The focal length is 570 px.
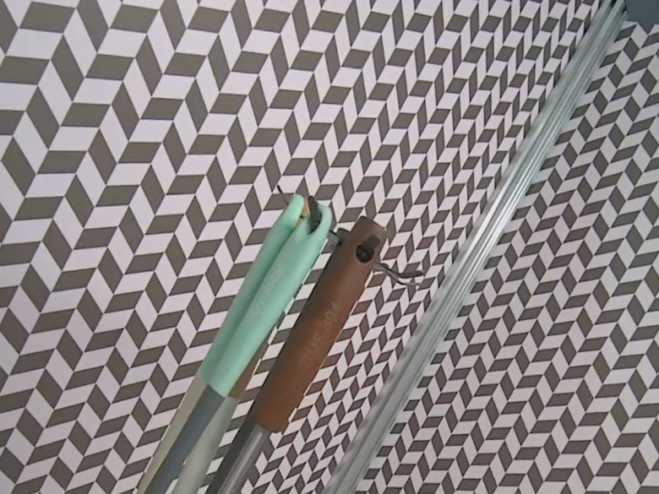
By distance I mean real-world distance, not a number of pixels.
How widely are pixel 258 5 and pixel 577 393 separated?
56.8 cm

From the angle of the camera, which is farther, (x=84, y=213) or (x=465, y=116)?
(x=465, y=116)

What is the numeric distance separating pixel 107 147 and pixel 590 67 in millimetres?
735

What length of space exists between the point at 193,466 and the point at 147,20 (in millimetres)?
349

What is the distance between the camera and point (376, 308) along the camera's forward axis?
2.635 feet

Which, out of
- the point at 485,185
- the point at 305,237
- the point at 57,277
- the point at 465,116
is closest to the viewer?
the point at 305,237

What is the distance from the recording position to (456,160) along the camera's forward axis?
2.683ft

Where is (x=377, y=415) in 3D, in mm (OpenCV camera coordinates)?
(79, 251, 860)

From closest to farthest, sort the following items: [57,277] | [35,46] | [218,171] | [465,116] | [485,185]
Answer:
[35,46] → [57,277] → [218,171] → [465,116] → [485,185]

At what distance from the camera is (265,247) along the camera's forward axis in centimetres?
32.6

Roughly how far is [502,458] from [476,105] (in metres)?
0.449

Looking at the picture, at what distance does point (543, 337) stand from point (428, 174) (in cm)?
26.5

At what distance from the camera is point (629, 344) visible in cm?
71.4

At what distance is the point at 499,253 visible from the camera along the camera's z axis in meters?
0.880

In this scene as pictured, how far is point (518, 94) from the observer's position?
861mm

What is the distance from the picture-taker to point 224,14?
0.542m

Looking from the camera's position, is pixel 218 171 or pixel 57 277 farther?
pixel 218 171

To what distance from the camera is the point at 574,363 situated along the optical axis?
744 millimetres

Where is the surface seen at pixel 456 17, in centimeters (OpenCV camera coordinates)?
(15.3, -24.5, 73.1)

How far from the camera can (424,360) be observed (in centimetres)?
86.7

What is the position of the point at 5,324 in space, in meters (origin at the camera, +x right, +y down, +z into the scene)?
(-0.278, 0.065, 0.490)

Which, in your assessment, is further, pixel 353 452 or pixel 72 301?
pixel 353 452

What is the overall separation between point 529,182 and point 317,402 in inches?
17.84
